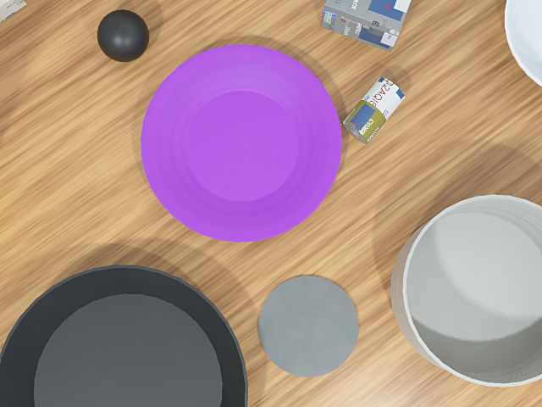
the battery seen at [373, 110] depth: 31.7 in
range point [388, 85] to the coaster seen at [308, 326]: 10.0 in
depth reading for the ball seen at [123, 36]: 31.4 in
